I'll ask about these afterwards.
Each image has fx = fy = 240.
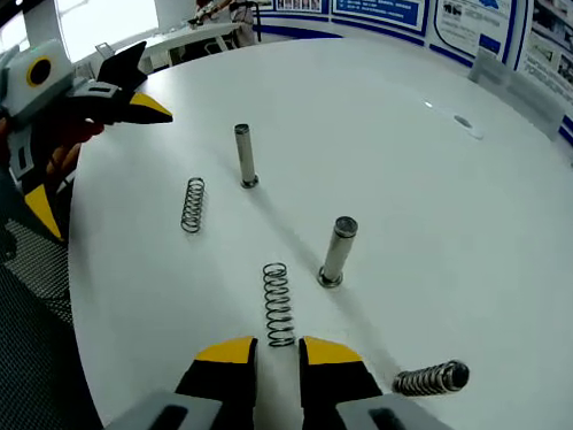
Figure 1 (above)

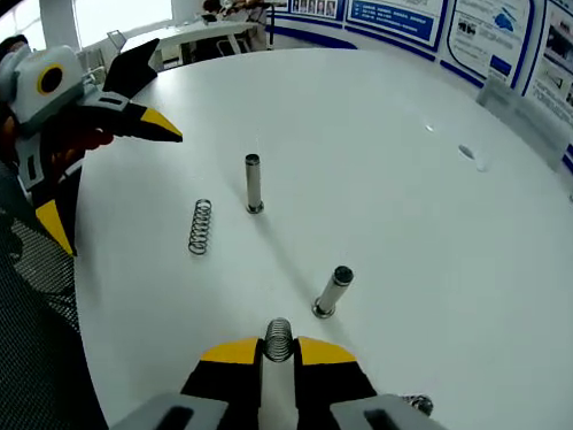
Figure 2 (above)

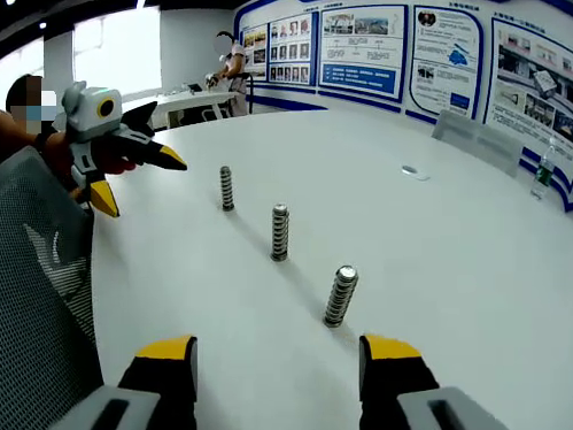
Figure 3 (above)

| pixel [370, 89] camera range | 2185 millimeters |
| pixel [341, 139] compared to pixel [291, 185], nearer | Pixel [291, 185] |
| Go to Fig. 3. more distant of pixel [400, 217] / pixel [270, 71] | Pixel [270, 71] |
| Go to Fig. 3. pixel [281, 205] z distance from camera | 217 millimeters |
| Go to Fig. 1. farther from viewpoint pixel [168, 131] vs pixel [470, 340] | Pixel [168, 131] |
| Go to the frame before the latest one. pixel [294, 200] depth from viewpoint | 239 millimeters |
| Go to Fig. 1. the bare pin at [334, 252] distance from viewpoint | 125 millimeters |
